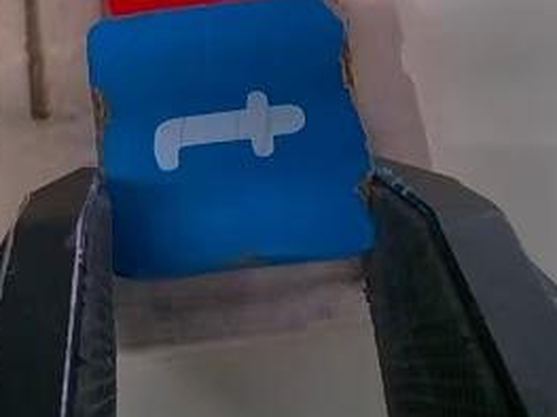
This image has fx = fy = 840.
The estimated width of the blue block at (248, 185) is 0.030 metres.
